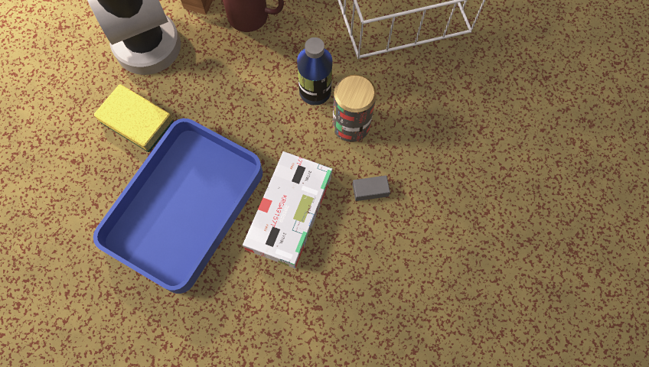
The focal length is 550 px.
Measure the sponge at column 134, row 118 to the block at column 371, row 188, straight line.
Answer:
About 0.420 meters.
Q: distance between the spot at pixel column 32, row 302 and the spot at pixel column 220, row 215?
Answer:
About 0.319 meters.
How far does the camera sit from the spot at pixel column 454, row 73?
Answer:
About 0.996 meters.
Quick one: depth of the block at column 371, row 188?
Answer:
About 0.897 meters.
